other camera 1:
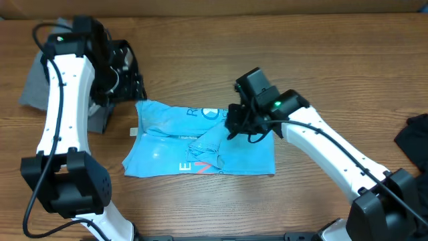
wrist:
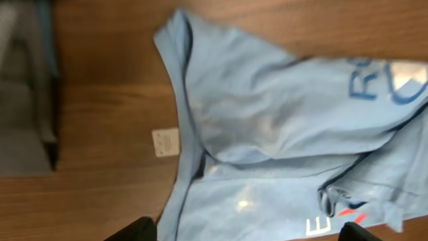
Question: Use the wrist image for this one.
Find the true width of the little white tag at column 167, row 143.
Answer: approximately 2.4 centimetres

